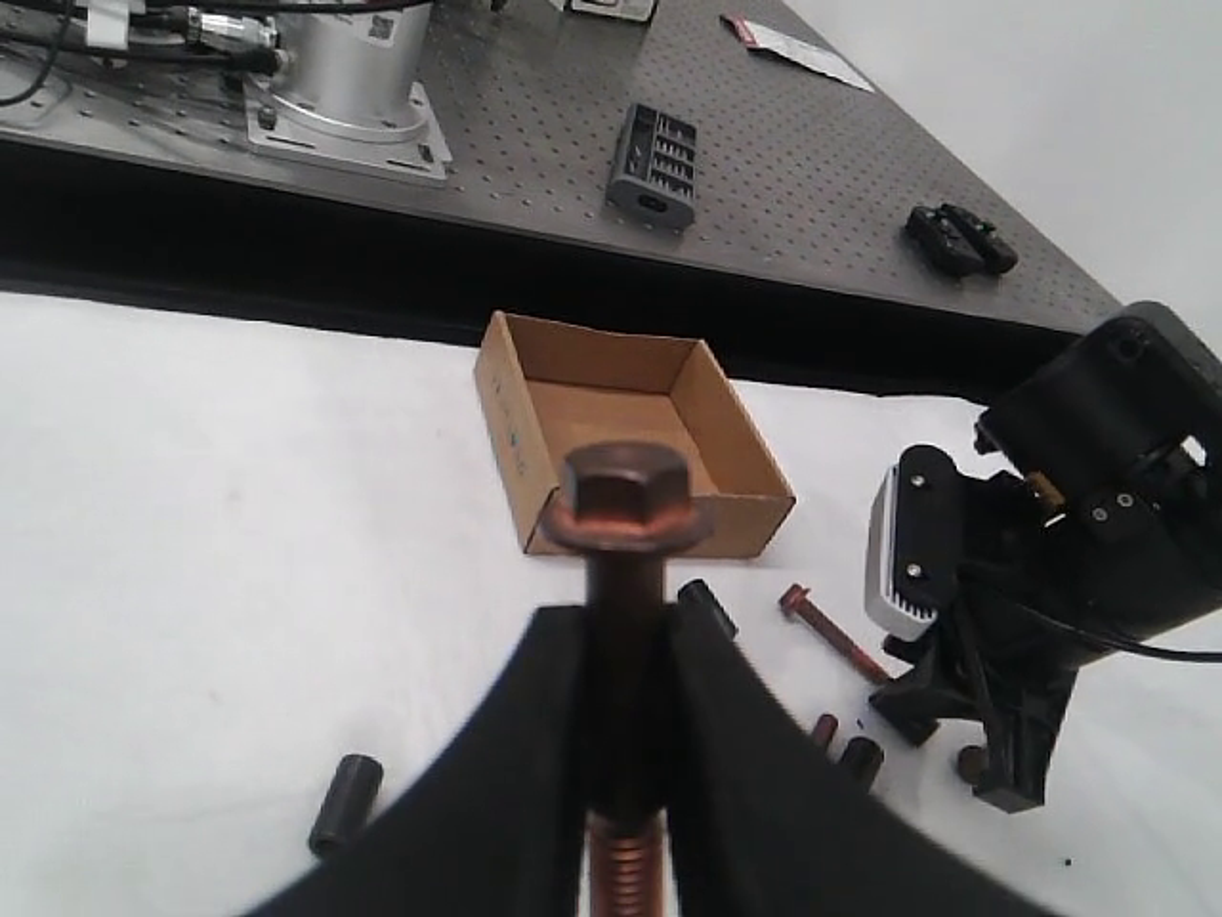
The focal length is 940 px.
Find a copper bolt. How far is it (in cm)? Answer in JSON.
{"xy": [795, 602], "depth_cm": 52.1}
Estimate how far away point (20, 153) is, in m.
0.523
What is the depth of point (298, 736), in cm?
37.3
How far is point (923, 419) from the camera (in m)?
0.761
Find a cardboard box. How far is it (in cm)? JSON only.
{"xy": [562, 386], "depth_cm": 61.2}
